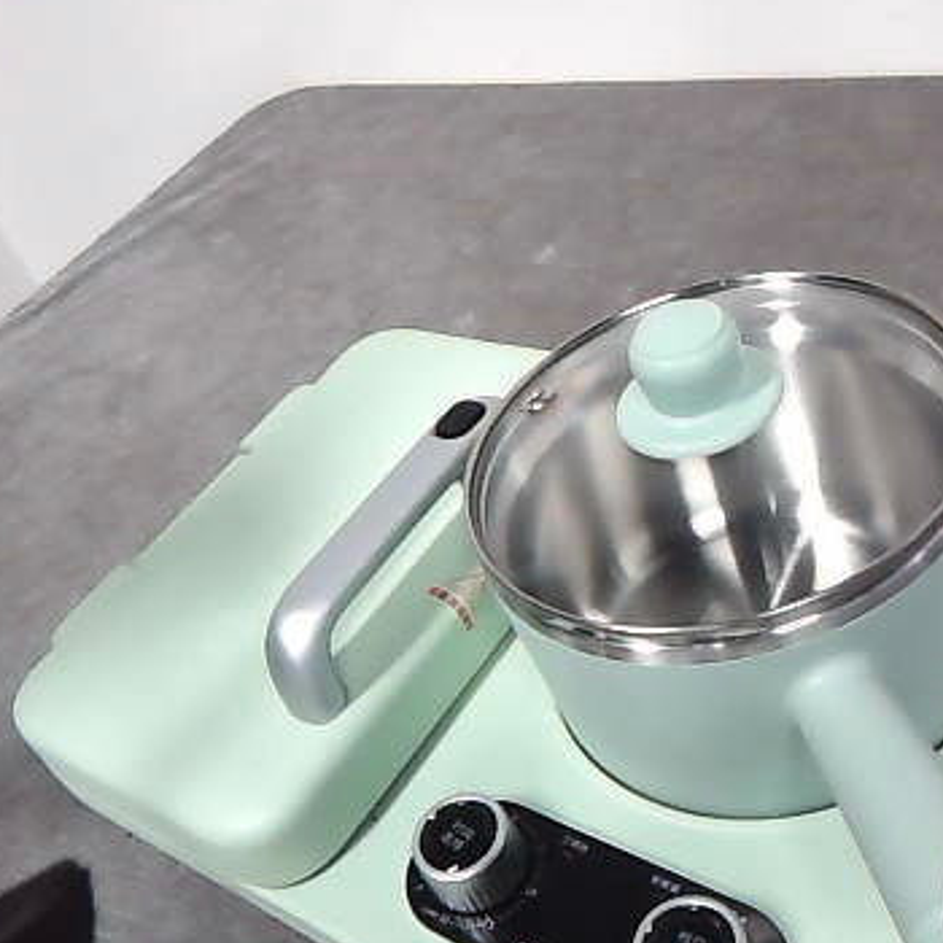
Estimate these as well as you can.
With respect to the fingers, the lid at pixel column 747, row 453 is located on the right.
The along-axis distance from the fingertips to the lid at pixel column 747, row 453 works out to 23.4 centimeters.
